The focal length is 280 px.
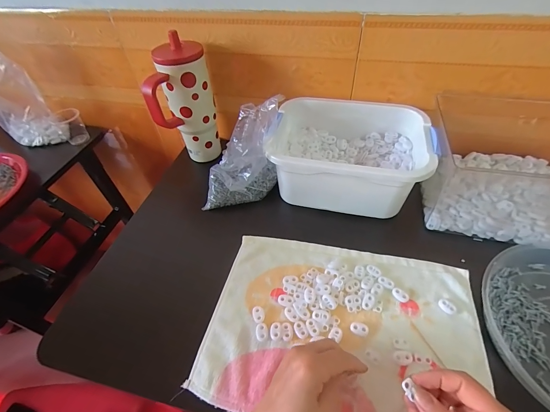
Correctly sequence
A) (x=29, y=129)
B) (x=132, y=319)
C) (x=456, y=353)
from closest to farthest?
1. (x=456, y=353)
2. (x=132, y=319)
3. (x=29, y=129)

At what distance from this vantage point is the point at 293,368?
27.0 centimetres

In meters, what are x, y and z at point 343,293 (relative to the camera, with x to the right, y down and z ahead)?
(0.094, 0.120, 0.387)

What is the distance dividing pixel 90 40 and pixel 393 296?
75.3 centimetres

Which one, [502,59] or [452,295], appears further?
[502,59]

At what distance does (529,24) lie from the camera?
1.286 feet

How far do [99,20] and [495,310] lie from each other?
2.663 feet

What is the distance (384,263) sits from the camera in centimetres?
42.2

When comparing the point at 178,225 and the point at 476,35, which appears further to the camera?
the point at 178,225

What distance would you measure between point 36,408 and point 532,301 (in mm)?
1070

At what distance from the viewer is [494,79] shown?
0.45 metres

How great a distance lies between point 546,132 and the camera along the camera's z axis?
0.48 meters

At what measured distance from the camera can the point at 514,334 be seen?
1.129ft

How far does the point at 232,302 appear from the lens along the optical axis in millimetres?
392

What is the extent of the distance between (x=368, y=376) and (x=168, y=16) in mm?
634

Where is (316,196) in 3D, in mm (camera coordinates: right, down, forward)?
(70, -15, 466)

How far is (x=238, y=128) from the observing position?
1.614ft

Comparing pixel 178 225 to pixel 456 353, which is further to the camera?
pixel 178 225

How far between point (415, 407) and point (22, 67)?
96.2 centimetres

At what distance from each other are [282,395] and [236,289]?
164 millimetres

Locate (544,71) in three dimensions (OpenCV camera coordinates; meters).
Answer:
(0.405, -0.202, 0.422)

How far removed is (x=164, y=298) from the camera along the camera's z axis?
679 mm

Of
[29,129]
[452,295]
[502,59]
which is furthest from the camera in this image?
[29,129]
